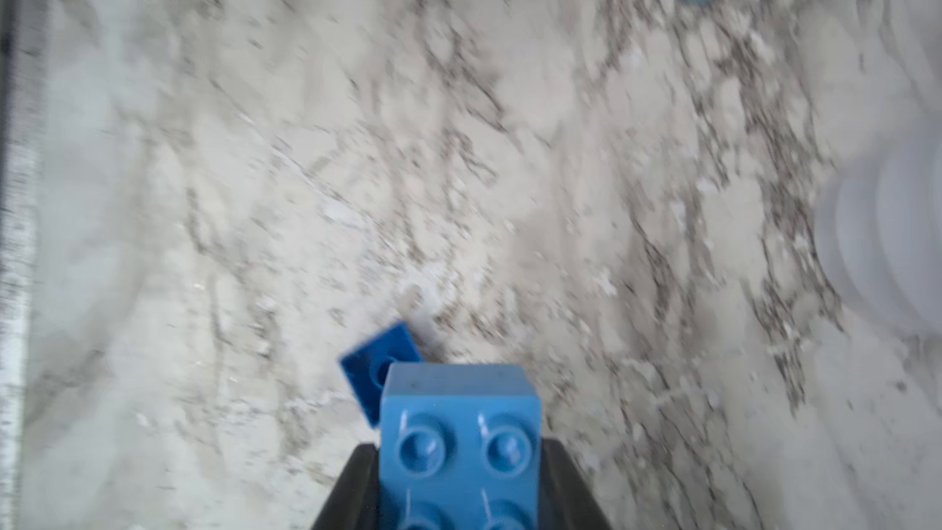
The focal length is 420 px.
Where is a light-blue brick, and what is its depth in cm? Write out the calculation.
Position in the image: (458, 464)
Endpoints: (381, 485), (538, 488)
Span in pixels = √((538 - 381)² + (488 - 485)²) = 157 px
Physical span ≈ 3.0 cm
Distance from the camera = focal length × physical span / span in pixels = 420 × 3.0 / 157 = 8.0 cm
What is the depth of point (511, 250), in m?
0.22
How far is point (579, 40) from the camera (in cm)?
24.5
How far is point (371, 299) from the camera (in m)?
0.21
